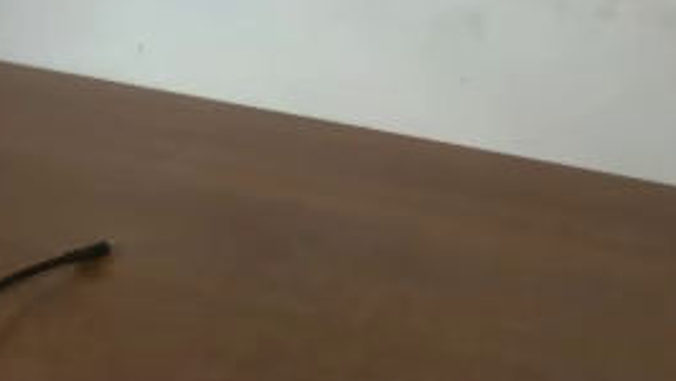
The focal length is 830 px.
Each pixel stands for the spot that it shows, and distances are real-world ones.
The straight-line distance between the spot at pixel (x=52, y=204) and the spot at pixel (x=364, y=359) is 9in.
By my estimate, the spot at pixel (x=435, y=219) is 21in from the camera.
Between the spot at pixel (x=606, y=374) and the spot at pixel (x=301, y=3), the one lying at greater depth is the spot at pixel (x=301, y=3).
